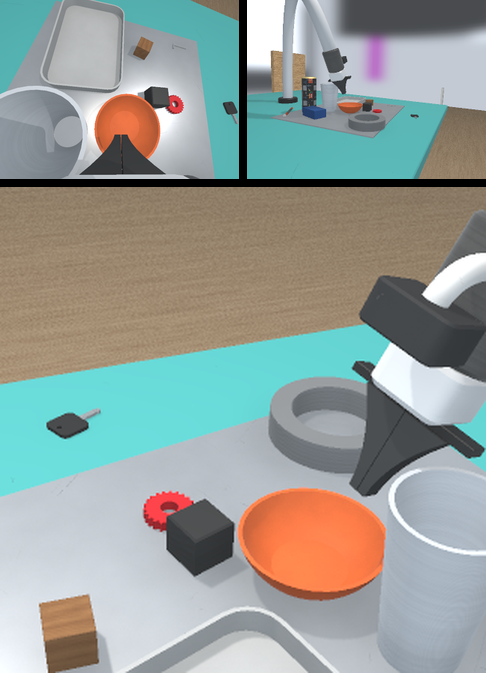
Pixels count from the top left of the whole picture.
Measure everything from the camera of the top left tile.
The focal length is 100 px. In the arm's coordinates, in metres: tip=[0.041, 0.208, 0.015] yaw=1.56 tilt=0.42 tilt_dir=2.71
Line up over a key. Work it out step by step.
Key: pixel (231, 110)
Spot straight below the gripper: (112, 134)
Gap right in the picture ≈ 0.265 m
Gap up in the picture ≈ 0.044 m
Picture right, in the arm's axes = (cos(yaw), sin(yaw)) = (cos(1.56), sin(1.56)) = (0.011, 1.000)
Picture up, in the arm's axes = (-sin(yaw), cos(yaw)) = (-1.000, 0.011)
Move = gap right · picture right + gap up · picture up = 0.265 · (0.011, 1.000) + 0.044 · (-1.000, 0.011) = (-0.041, 0.265) m
Target = tip + move = (0.041, 0.208) + (-0.041, 0.265) = (0.000, 0.473) m
Length of the move = √((-0.041)² + 0.265²) = 0.268 m
Already lined up (within 0.02 m)? 0.268 ≥ 0.02, so no
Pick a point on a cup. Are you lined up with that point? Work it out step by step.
Cup: pixel (40, 134)
Spot straight below the gripper: (112, 134)
Gap right in the picture ≈ -0.090 m
Gap up in the picture ≈ 0.005 m
Picture right, in the arm's axes = (cos(yaw), sin(yaw)) = (cos(1.56), sin(1.56)) = (0.011, 1.000)
Picture up, in the arm's axes = (-sin(yaw), cos(yaw)) = (-1.000, 0.011)
Move = gap right · picture right + gap up · picture up = -0.090 · (0.011, 1.000) + 0.005 · (-1.000, 0.011) = (-0.006, -0.090) m
Target = tip + move = (0.041, 0.208) + (-0.006, -0.090) = (0.035, 0.118) m
Length of the move = √((-0.006)² + (-0.090)²) = 0.090 m
Lined up (within 0.02 m)? 0.090 ≥ 0.02, so no
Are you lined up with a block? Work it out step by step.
Block: pixel (157, 97)
Spot straight below the gripper: (112, 134)
Gap right in the picture ≈ 0.071 m
Gap up in the picture ≈ 0.058 m
Picture right, in the arm's axes = (cos(yaw), sin(yaw)) = (cos(1.56), sin(1.56)) = (0.011, 1.000)
Picture up, in the arm's axes = (-sin(yaw), cos(yaw)) = (-1.000, 0.011)
Move = gap right · picture right + gap up · picture up = 0.071 · (0.011, 1.000) + 0.058 · (-1.000, 0.011) = (-0.057, 0.072) m
Target = tip + move = (0.041, 0.208) + (-0.057, 0.072) = (-0.016, 0.280) m
Length of the move = √((-0.057)² + 0.072²) = 0.092 m
Lined up (within 0.02 m)? 0.092 ≥ 0.02, so no
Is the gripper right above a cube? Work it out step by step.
Cube: pixel (143, 48)
Spot straight below the gripper: (112, 134)
Gap right in the picture ≈ 0.056 m
Gap up in the picture ≈ 0.158 m
Picture right, in the arm's axes = (cos(yaw), sin(yaw)) = (cos(1.56), sin(1.56)) = (0.011, 1.000)
Picture up, in the arm's axes = (-sin(yaw), cos(yaw)) = (-1.000, 0.011)
Move = gap right · picture right + gap up · picture up = 0.056 · (0.011, 1.000) + 0.158 · (-1.000, 0.011) = (-0.157, 0.058) m
Target = tip + move = (0.041, 0.208) + (-0.157, 0.058) = (-0.116, 0.266) m
Length of the move = √((-0.157)² + 0.058²) = 0.167 m
Lined up (within 0.02 m)? 0.167 ≥ 0.02, so no
